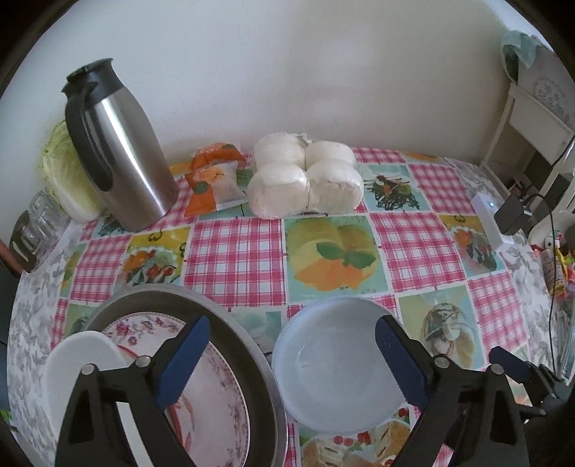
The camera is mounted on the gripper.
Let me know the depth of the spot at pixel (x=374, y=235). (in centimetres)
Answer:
27.4 cm
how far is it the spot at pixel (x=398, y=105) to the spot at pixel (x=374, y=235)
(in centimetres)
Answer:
31.1 cm
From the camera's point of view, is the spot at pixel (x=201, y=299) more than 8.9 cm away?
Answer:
yep
